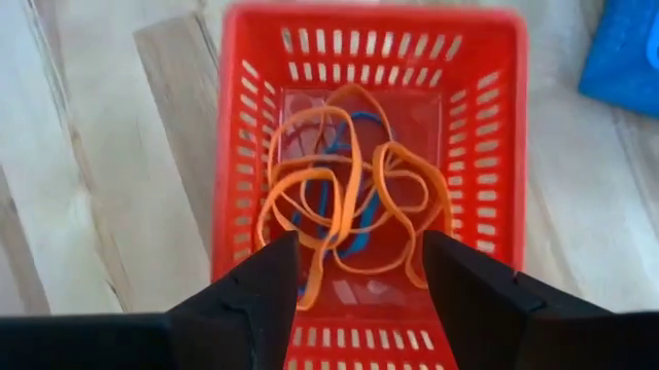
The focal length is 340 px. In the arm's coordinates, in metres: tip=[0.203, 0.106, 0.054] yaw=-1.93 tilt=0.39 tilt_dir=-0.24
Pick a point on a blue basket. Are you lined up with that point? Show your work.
Blue basket: pixel (621, 71)
Spot straight below the gripper: (362, 225)
Offset right in the image ≈ 0.117 m
Offset up in the image ≈ 0.073 m
Image right, in the arm's axes = (cos(yaw), sin(yaw)) = (cos(-1.93), sin(-1.93)) = (-0.352, -0.936)
Image up, in the arm's axes = (-sin(yaw), cos(yaw)) = (0.936, -0.352)
Move = offset right × image right + offset up × image up = 0.117 × (-0.352, -0.936) + 0.073 × (0.936, -0.352) = (0.027, -0.135) m
Goal = tip + move = (0.203, 0.106) + (0.027, -0.135) = (0.230, -0.029) m
Distance to move = √(0.027² + (-0.135)²) = 0.138 m
Lined up (within 0.02 m)? 0.138 ≥ 0.02, so no
